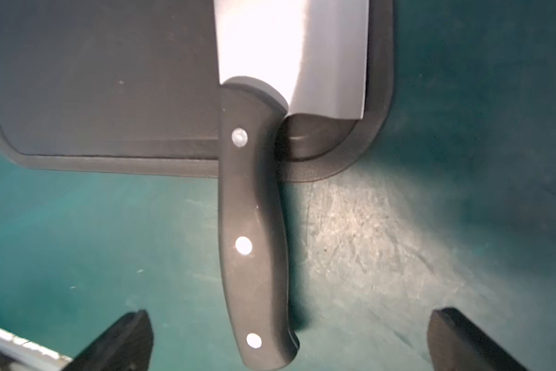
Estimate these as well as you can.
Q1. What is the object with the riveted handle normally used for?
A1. It is a knife, normally used for cutting or chopping food.

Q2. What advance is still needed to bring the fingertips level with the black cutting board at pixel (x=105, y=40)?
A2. 4.9 inches.

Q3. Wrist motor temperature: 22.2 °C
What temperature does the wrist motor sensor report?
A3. 22.2 °C

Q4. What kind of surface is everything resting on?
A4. A scuffed, dark green flat surface, like a tabletop.

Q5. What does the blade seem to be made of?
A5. Shiny metal, probably steel

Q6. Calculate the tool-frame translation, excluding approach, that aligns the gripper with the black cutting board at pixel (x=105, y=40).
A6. Left 4.1 inches / up 2.7 inches.

